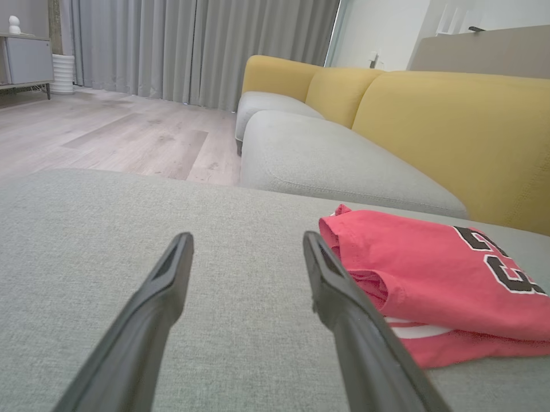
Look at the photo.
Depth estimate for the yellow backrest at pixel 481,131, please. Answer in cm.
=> Close to 81.9 cm.
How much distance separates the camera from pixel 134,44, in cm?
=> 309.8 cm.
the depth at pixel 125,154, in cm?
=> Pixel 125,154 sits about 148.1 cm away.
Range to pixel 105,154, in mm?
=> 1420 mm.
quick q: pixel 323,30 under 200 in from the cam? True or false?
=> true
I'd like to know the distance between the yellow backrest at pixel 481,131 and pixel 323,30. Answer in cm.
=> Estimated: 305.8 cm.
